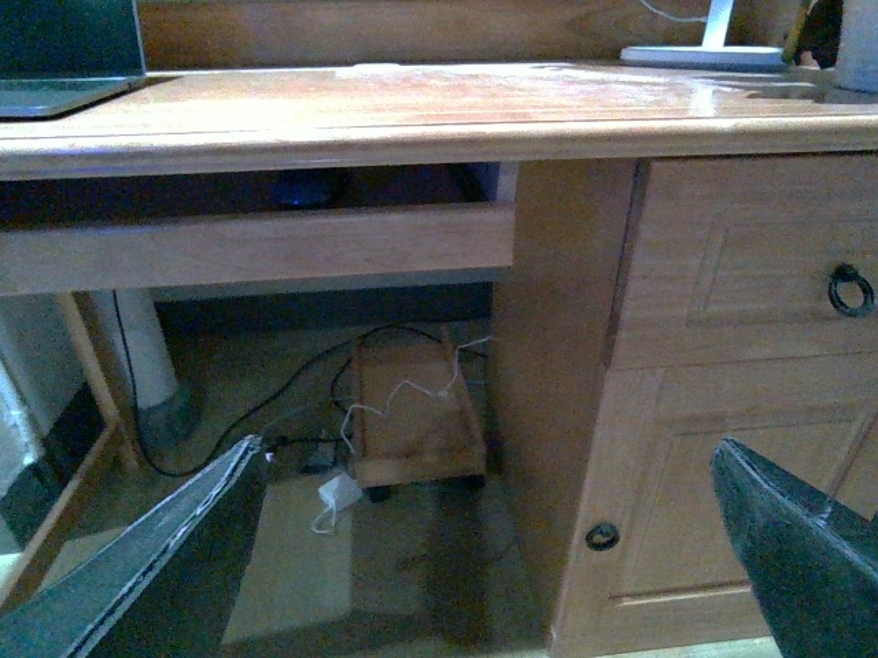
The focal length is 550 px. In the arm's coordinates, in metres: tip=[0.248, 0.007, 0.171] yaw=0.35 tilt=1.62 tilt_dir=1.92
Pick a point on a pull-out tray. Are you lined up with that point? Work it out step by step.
Pull-out tray: pixel (259, 247)
Going straight down, the gripper lands at: (482, 467)
Error right in the picture ≈ -0.143 m
Error up in the picture ≈ 0.310 m
Picture right, in the arm's axes = (cos(yaw), sin(yaw)) = (cos(0.35), sin(0.35)) = (0.939, 0.343)
Picture up, in the arm's axes = (-sin(yaw), cos(yaw)) = (-0.343, 0.939)
Move = error right · picture right + error up · picture up = -0.143 · (0.939, 0.343) + 0.310 · (-0.343, 0.939) = (-0.241, 0.242) m
New position = tip + move = (0.248, 0.007) + (-0.241, 0.242) = (0.007, 0.249) m
Distance to move = √((-0.241)² + 0.242²) = 0.342 m
Lined up (within 0.02 m)? 0.342 ≥ 0.02, so no
